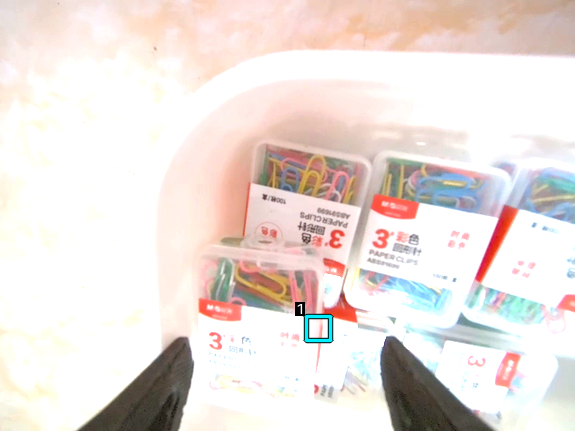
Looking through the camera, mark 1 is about 9.2 cm away.
